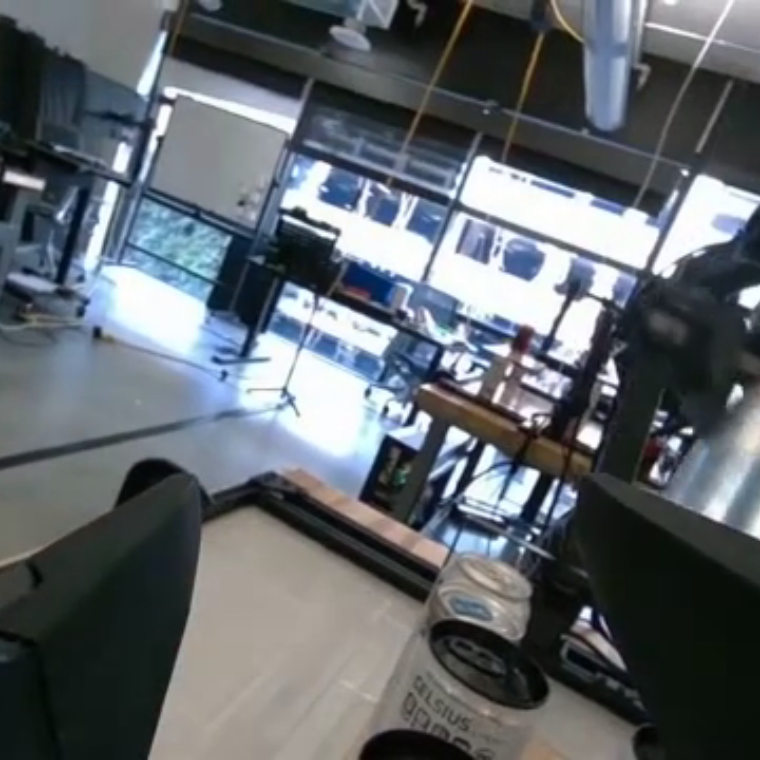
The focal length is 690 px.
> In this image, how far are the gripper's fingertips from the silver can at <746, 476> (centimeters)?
33.1
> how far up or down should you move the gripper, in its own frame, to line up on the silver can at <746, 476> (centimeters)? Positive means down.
11.3
